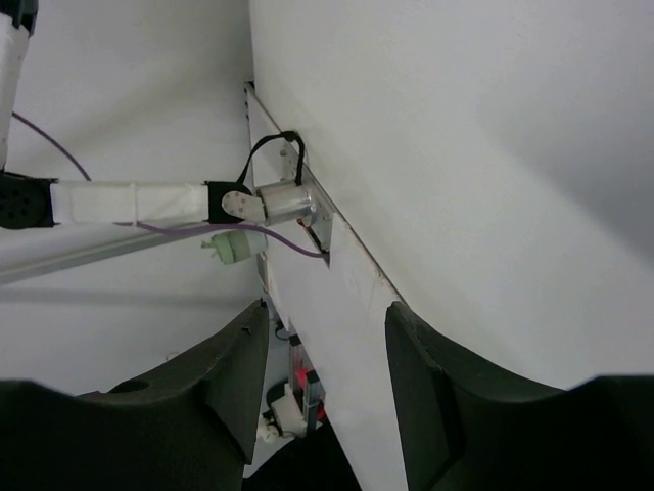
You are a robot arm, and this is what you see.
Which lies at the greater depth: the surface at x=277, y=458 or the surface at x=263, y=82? surface at x=277, y=458
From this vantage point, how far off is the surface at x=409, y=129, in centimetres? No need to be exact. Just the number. 37
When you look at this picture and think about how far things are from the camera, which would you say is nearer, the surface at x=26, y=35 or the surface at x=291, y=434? surface at x=26, y=35
